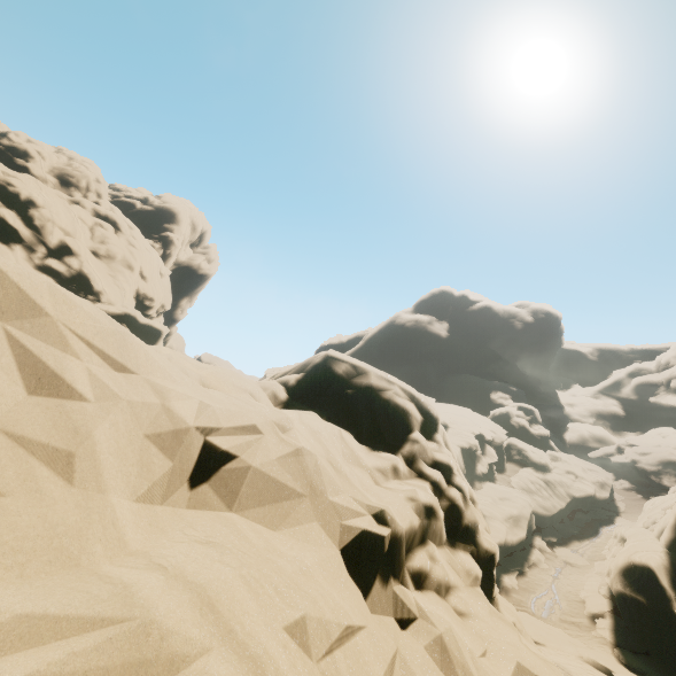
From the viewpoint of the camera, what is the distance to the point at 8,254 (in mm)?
34335

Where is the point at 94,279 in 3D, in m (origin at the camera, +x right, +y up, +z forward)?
(-24.85, 5.94, 38.32)

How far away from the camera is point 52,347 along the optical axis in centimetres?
350

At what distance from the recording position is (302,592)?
3.21 meters

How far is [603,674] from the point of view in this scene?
1997 cm

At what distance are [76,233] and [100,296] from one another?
929 centimetres

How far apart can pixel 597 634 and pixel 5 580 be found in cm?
3386

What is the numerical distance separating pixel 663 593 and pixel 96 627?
31.3 meters

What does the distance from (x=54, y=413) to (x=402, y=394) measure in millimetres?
7005

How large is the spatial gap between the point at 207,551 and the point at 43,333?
249 centimetres

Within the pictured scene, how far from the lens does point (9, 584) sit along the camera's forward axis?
2.12 meters

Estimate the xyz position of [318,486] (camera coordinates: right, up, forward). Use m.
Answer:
(-0.25, -2.01, 4.97)

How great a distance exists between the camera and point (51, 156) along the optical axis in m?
48.5

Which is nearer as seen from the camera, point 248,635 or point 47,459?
point 248,635

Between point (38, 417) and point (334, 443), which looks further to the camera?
point (334, 443)

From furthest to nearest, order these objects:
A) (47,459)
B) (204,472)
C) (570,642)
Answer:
(570,642) > (204,472) > (47,459)

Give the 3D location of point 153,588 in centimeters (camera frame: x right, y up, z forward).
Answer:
(-118, -161, 240)

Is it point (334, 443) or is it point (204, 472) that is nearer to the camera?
point (204, 472)

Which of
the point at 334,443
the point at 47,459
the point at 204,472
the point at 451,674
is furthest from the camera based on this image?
the point at 334,443

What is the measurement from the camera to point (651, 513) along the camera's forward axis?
106 feet

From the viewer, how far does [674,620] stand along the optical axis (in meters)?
20.2

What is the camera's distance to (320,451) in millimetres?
5526

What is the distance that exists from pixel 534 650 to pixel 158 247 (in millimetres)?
71092
